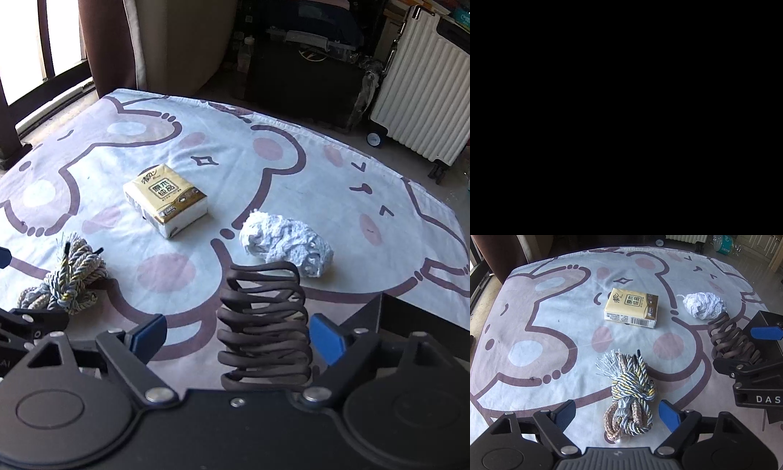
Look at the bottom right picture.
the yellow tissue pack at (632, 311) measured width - 7.3 centimetres
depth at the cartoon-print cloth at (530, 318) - 24.9 centimetres
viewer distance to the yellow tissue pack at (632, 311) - 21.7 centimetres
